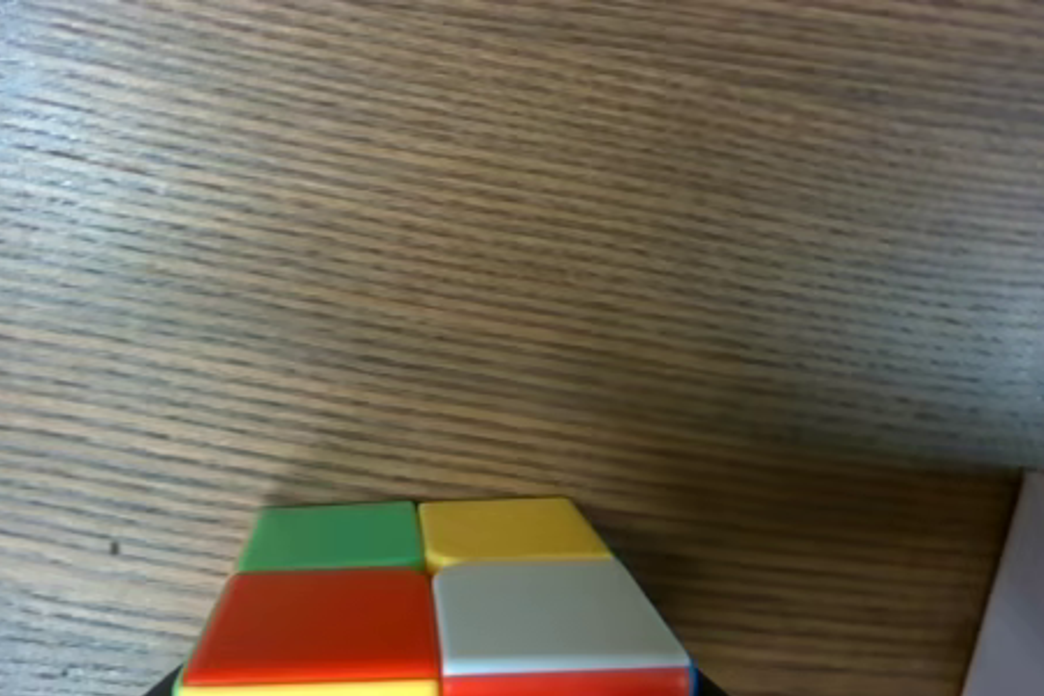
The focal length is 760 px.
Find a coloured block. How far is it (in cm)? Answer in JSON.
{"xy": [497, 530], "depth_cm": 10.8}
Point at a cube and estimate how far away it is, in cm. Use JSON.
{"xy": [569, 676], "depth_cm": 7.3}
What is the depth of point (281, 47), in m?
0.107
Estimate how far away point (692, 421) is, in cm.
12.1
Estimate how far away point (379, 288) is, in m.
0.114
